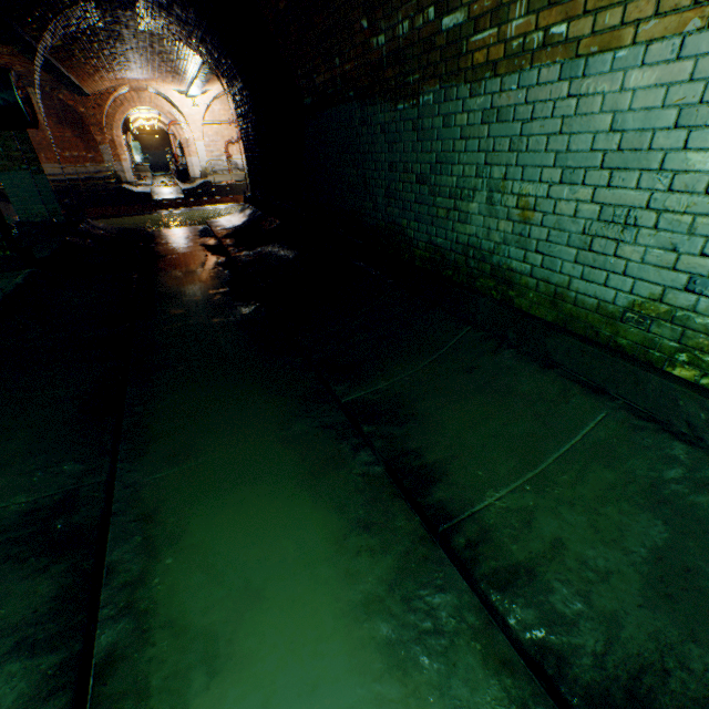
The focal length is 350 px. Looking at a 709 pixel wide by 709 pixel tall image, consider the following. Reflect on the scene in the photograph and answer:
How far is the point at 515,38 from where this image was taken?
2309 mm

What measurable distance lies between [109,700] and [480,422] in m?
2.33

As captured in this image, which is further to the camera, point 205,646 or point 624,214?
point 624,214

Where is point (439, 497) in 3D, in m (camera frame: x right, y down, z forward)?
(0.49, 0.83, 2.04)

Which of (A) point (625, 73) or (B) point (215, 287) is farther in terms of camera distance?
(B) point (215, 287)

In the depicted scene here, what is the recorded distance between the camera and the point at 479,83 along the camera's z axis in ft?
8.70

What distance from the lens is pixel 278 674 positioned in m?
1.48

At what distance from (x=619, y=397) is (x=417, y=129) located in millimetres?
2904

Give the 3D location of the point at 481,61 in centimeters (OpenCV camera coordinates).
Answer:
(92, -213, 258)

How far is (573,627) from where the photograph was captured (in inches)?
58.1

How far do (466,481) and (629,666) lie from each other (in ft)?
3.14

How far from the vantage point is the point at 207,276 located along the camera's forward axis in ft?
20.6

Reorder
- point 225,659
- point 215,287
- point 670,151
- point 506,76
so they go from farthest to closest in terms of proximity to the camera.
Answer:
point 215,287
point 506,76
point 670,151
point 225,659

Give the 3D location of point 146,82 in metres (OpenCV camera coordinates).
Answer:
(-10.20, -13.35, 17.41)

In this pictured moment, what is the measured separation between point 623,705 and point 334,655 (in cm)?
108

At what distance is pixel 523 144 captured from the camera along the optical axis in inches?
97.1

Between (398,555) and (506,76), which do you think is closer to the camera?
(398,555)

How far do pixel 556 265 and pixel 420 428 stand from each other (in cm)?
149

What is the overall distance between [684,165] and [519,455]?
1.73 m

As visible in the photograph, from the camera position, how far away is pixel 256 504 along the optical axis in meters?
2.20

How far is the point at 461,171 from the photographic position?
3043mm

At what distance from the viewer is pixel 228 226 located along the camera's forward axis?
955 cm

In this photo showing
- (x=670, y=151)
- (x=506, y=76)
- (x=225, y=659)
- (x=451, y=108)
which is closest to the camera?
(x=225, y=659)
